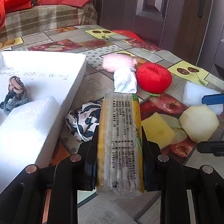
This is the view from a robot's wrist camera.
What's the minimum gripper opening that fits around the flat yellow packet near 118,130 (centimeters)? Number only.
2.6
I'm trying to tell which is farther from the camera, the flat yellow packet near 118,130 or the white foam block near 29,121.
white foam block
